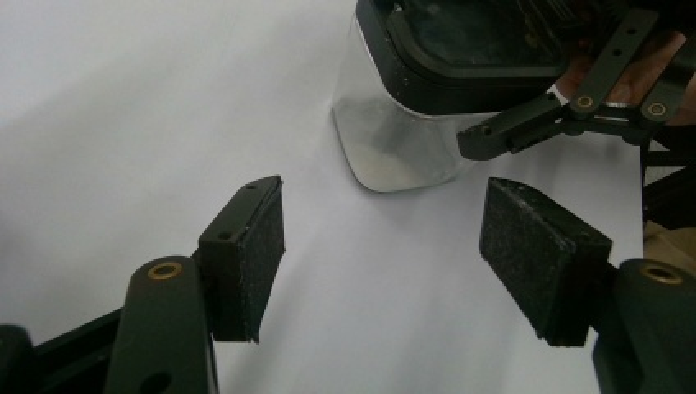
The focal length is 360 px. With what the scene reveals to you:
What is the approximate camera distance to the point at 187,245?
0.16 metres

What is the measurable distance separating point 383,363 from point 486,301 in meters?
0.07

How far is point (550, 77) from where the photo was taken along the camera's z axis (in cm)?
14.2

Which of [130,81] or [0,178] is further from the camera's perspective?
[130,81]

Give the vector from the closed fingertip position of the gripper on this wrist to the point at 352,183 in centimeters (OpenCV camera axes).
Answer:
(-0.8, -1.0, 8.5)

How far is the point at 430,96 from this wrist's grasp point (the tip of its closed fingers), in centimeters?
5.4

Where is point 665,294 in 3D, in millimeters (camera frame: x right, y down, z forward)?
(54, 17, 60)

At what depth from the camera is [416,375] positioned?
0.528ft

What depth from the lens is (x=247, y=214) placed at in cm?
8.3

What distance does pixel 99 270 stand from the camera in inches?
5.64

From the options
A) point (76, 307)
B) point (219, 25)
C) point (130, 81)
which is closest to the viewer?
point (76, 307)

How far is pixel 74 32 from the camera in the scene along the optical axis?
0.619 feet

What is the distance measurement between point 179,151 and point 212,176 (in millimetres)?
21

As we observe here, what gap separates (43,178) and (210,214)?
7.0cm

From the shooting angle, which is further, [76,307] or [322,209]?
[322,209]

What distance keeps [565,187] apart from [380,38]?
18.1 cm

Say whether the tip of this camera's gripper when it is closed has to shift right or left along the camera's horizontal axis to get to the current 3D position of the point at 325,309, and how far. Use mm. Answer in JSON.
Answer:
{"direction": "left", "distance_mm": 20}

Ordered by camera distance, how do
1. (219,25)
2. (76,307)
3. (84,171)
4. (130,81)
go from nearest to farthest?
(76,307) < (84,171) < (130,81) < (219,25)

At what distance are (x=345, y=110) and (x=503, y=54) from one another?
8.5 centimetres

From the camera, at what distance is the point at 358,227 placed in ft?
0.61

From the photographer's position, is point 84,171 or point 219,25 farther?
point 219,25

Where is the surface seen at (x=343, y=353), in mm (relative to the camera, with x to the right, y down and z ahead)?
(-2, 69, 156)

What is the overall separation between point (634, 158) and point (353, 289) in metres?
0.27

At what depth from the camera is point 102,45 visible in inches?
7.47

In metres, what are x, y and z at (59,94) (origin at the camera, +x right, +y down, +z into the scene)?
(-0.140, -0.050, 0.171)

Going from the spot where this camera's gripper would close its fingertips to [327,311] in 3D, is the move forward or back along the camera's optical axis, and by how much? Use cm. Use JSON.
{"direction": "forward", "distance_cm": 5.1}

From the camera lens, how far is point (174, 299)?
0.06 metres
